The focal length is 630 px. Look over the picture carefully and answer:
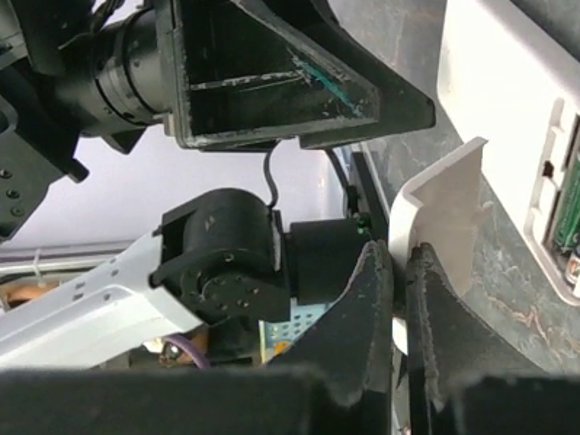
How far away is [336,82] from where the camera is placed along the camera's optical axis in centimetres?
24.7

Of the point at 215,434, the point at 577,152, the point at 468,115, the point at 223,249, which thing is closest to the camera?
the point at 215,434

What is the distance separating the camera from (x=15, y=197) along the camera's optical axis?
37.4 cm

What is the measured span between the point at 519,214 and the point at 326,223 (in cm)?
29.3

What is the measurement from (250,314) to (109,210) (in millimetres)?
416

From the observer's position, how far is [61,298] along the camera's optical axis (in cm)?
47.0

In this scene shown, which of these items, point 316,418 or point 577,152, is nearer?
point 316,418

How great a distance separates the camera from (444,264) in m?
0.150

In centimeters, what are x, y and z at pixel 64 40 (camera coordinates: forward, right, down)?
(33.5, -11.0, -8.9)

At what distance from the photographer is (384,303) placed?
10.4cm

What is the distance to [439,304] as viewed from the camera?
101 mm

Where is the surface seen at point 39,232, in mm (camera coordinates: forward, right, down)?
(817, -290, 15)

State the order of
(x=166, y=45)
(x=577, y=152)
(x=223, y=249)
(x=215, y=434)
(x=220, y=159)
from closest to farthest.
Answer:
(x=215, y=434)
(x=577, y=152)
(x=166, y=45)
(x=223, y=249)
(x=220, y=159)

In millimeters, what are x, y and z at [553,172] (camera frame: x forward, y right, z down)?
(167, 74, -13)

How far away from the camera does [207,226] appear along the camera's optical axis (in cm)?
44.4

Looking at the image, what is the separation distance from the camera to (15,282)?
0.796 m

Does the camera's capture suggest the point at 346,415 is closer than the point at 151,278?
Yes

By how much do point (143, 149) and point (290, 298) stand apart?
390mm

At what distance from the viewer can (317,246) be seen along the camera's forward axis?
0.452m

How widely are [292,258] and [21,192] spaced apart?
0.171m

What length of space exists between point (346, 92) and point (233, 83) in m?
0.054

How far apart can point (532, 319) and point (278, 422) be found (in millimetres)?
209

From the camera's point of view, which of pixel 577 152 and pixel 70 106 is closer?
pixel 577 152
